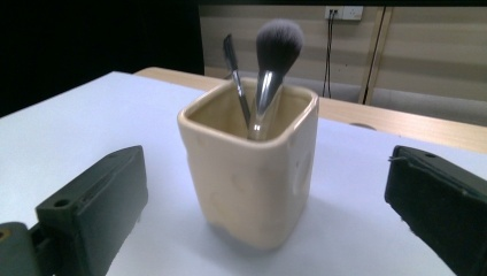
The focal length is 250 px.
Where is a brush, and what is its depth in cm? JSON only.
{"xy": [279, 36], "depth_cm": 16.7}
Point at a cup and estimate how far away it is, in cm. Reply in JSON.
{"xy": [250, 175], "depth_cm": 14.9}
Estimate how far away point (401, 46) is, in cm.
116.1
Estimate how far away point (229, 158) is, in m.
0.15
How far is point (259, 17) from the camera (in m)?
1.39
